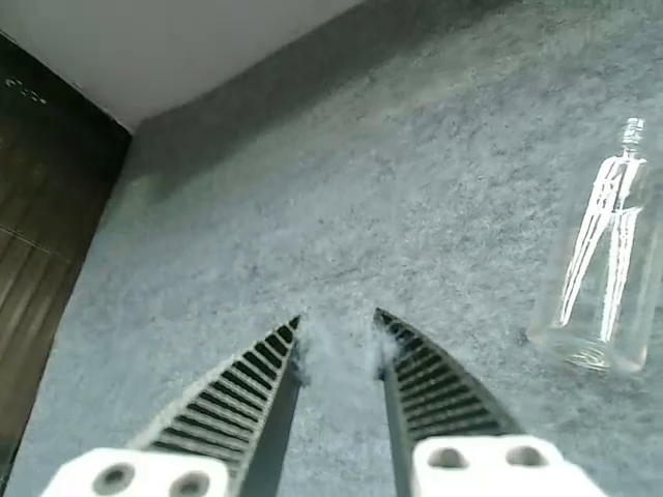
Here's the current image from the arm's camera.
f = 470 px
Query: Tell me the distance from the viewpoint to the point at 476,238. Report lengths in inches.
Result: 10.2 inches
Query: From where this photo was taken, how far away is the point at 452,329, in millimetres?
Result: 241 millimetres
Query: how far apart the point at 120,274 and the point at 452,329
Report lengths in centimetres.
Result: 35.5 centimetres
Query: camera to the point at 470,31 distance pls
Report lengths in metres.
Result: 0.343 metres
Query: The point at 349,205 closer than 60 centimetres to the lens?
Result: yep
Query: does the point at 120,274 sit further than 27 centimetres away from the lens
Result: yep
